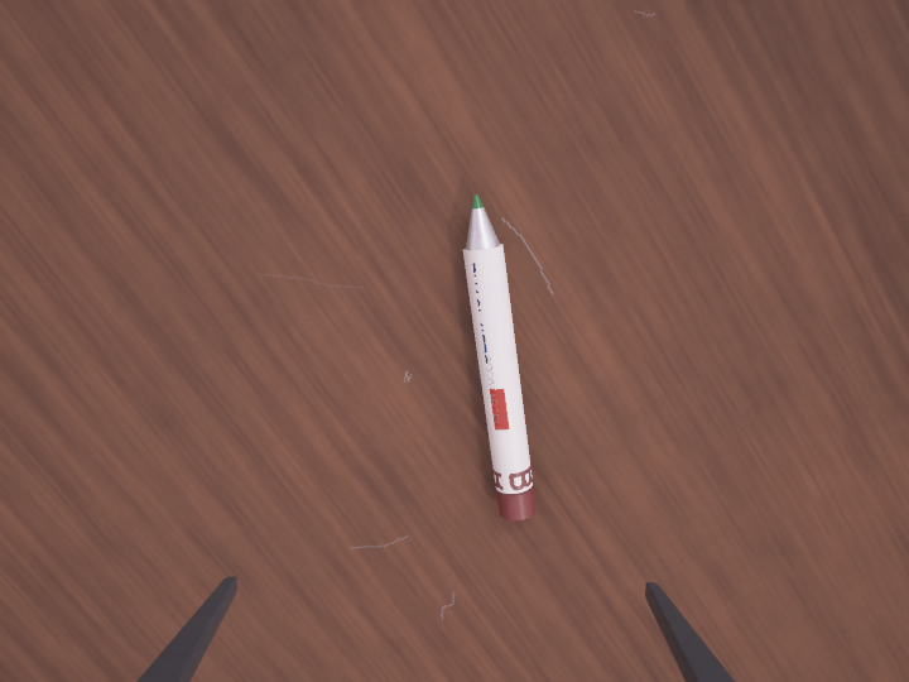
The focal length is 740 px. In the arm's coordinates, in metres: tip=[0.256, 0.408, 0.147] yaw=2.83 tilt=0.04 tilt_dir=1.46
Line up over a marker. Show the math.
Marker: pixel (499, 366)
Where the gripper would land: (442, 406)
Gap right in the picture ≈ 0.021 m
Gap up in the picture ≈ 0.020 m
Picture right, in the arm's axes = (cos(yaw), sin(yaw)) = (cos(2.83), sin(2.83)) = (-0.952, 0.307)
Picture up, in the arm's axes = (-sin(yaw), cos(yaw)) = (-0.307, -0.952)
Move = gap right · picture right + gap up · picture up = 0.021 · (-0.952, 0.307) + 0.020 · (-0.307, -0.952) = (-0.026, -0.013) m
Goal = tip + move = (0.256, 0.408) + (-0.026, -0.013) = (0.230, 0.395) m
Length of the move = √((-0.026)² + (-0.013)²) = 0.029 m
Already lined up (within 0.02 m)? 0.029 ≥ 0.02, so no
